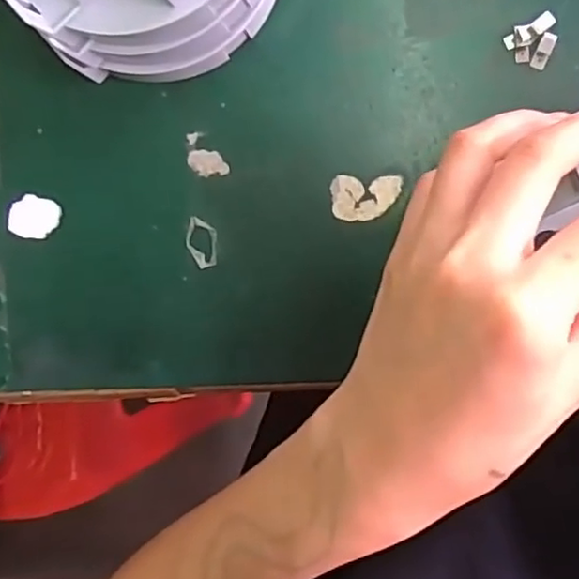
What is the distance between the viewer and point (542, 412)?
0.187 m

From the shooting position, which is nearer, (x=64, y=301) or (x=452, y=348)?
(x=452, y=348)

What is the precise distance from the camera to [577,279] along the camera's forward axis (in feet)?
0.569

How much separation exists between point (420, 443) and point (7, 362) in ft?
0.574

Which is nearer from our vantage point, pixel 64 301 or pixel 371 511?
pixel 371 511

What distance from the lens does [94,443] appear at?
2.039 feet

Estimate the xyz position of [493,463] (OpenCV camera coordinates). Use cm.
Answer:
(6.1, 5.1, 19.2)

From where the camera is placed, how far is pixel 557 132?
0.181 meters

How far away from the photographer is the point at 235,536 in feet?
0.821

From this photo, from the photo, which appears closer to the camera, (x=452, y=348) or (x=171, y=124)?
(x=452, y=348)

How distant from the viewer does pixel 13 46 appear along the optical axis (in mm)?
248

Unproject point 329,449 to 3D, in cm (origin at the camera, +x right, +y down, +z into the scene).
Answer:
(1.4, 5.2, 21.7)

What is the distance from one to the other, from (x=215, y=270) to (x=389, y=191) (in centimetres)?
7.8

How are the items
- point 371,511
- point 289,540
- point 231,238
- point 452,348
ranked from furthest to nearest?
point 231,238
point 289,540
point 371,511
point 452,348

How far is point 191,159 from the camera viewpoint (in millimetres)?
257

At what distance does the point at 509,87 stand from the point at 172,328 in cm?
16.7

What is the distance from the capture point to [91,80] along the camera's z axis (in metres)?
0.257

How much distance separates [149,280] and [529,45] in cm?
18.0

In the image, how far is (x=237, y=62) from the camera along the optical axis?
9.95 inches

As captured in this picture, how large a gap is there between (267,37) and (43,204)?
4.60 inches

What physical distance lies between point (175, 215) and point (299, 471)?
110 millimetres

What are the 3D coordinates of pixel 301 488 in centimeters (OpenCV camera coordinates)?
(0.5, 6.6, 22.6)

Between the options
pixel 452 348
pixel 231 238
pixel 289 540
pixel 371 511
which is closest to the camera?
pixel 452 348
